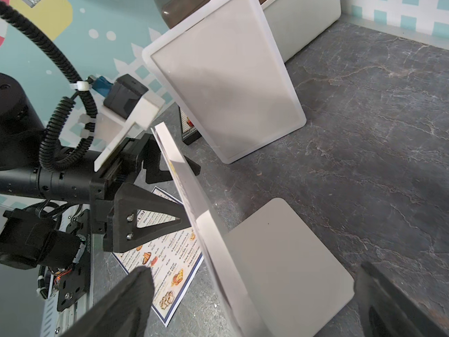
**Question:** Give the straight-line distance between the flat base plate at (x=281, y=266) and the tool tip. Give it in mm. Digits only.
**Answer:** 223

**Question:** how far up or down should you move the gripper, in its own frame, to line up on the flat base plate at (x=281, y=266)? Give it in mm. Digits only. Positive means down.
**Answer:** 166

